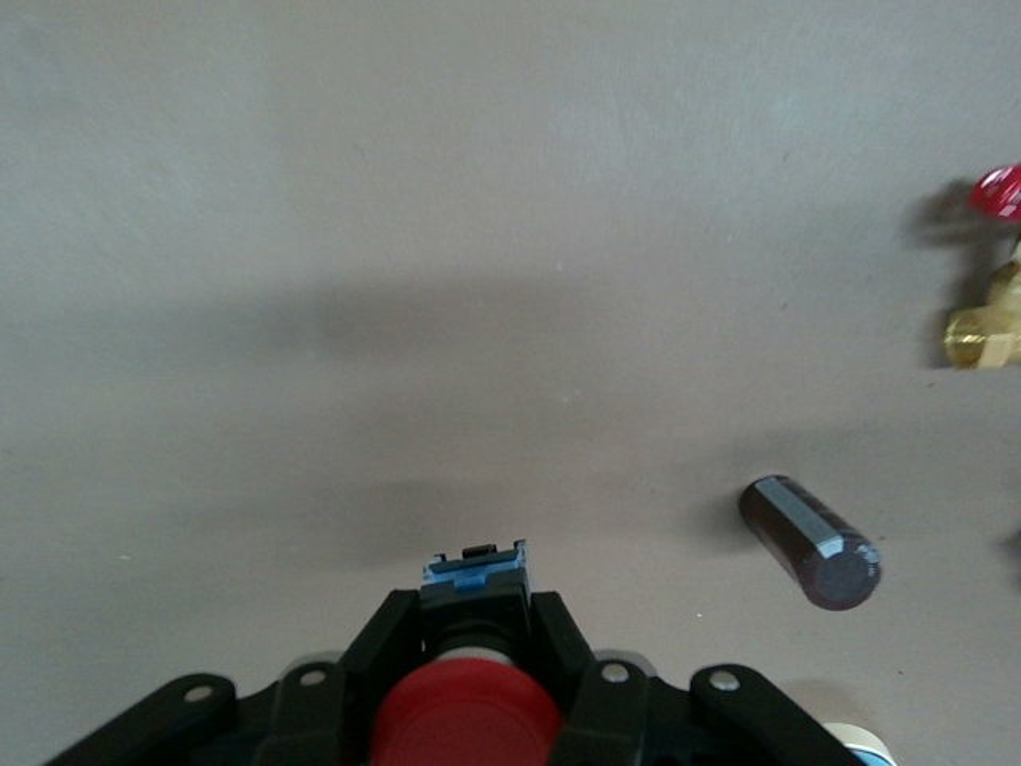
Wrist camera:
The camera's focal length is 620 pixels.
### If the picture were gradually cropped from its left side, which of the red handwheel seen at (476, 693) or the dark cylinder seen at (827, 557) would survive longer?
the dark cylinder

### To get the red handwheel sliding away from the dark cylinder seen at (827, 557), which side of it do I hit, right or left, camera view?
right

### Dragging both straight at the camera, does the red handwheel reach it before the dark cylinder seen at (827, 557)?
yes

